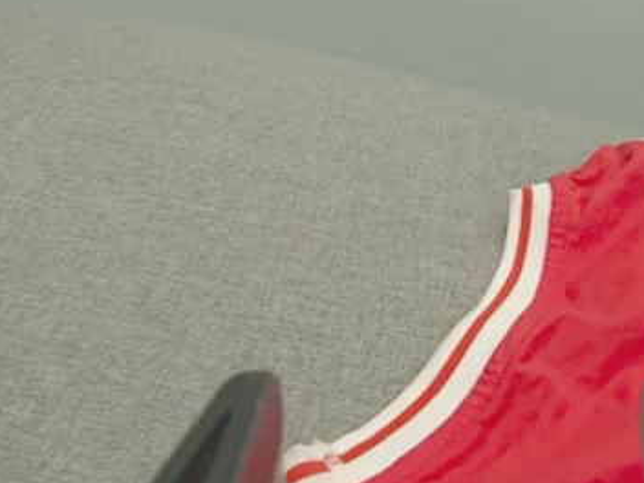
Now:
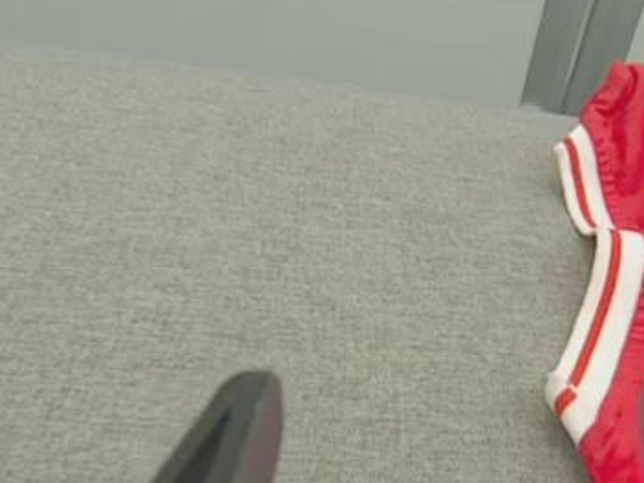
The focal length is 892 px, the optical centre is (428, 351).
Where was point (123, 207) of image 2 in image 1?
[405, 197]
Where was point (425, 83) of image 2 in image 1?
[617, 124]
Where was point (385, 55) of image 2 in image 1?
[583, 95]
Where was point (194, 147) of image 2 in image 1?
[458, 154]
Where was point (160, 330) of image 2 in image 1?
[443, 300]
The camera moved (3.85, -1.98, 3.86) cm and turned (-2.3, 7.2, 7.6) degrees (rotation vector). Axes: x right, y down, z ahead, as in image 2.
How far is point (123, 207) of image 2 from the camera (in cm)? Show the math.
In image 1: (405, 197)
Lens distortion: small
Corrected for the turn = (405, 197) rotated by (2.3, -7.2, -7.6) degrees = (268, 170)
Disparity in x = 268 - 123 = 145 px
Pixels from centre = 268 - 428 = -160 px
Depth = (focal length * move right - pixels from centre * move ahead) / disparity = (892 * 3.85 - (-160) * 3.86) / 145 = (3434.2 - (-617.6)) / 145 = 4051.8 / 145 = 27.9 cm
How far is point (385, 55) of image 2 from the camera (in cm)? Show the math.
In image 1: (583, 95)
Lens distortion: small
Corrected for the turn = (583, 95) rotated by (2.3, -7.2, -7.6) degrees = (434, 48)
Disparity in x = 434 - 385 = 49 px
Pixels from centre = 434 - 428 = 6 px
Depth = (focal length * move right - pixels from centre * move ahead) / disparity = (892 * 3.85 - 6 * 3.86) / 49 = (3434.2 - 23.16) / 49 = 3411.04 / 49 = 69.6 cm
